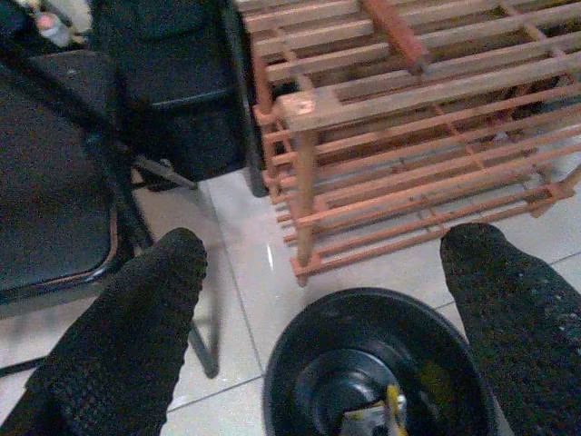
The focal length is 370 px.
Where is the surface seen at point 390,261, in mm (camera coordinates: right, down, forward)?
(203, 89, 761)

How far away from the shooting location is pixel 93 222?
38.6cm

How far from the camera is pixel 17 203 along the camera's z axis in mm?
397

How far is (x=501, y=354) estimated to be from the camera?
7.3 centimetres

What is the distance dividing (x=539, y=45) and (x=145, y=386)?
0.461 meters

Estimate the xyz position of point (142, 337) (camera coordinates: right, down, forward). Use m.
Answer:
(-0.028, 0.022, 0.068)

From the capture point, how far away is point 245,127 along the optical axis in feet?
2.239

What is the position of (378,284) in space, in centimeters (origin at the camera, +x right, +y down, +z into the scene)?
(17.0, 13.2, 73.2)

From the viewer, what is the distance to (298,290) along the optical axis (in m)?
0.731

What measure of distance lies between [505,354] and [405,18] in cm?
42.2

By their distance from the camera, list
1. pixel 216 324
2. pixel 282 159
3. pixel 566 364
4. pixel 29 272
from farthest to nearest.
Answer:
pixel 216 324, pixel 282 159, pixel 29 272, pixel 566 364

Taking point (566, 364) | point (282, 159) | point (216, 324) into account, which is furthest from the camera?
point (216, 324)

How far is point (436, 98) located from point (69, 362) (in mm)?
364

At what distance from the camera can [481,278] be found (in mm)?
81

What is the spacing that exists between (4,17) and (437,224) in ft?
3.505

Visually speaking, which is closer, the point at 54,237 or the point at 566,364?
the point at 566,364

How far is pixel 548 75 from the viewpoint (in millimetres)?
373

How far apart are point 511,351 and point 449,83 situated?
333 mm

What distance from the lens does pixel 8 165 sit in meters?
0.421

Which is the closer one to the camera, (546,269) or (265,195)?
(546,269)

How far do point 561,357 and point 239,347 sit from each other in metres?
0.665

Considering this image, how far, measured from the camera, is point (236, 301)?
0.718 metres

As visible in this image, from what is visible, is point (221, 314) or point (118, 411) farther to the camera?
point (221, 314)
